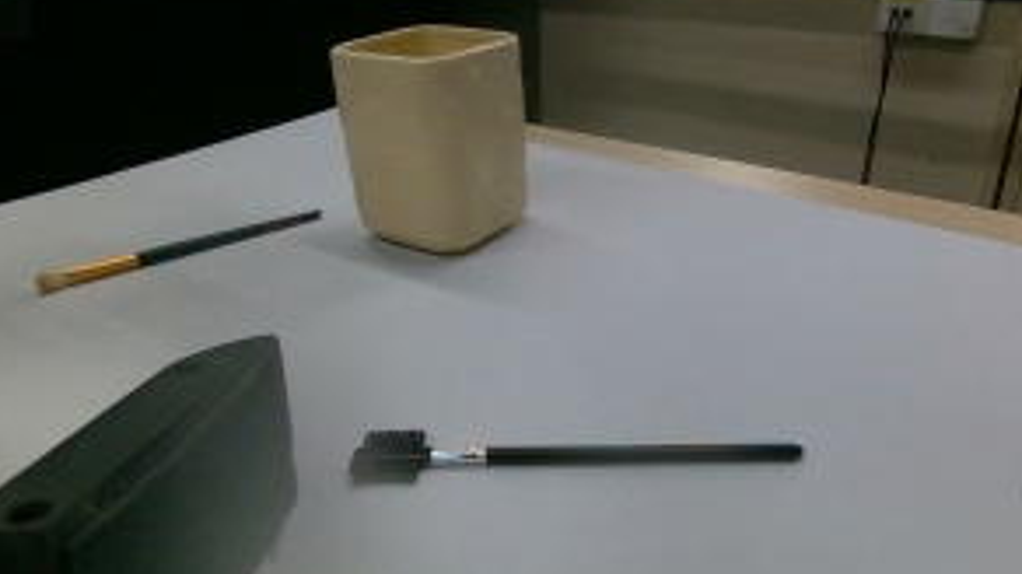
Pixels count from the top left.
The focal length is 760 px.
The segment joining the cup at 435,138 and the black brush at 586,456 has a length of 20cm.
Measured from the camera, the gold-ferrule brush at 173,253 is 44cm away.
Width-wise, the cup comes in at 10cm.
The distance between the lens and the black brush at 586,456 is 28cm.
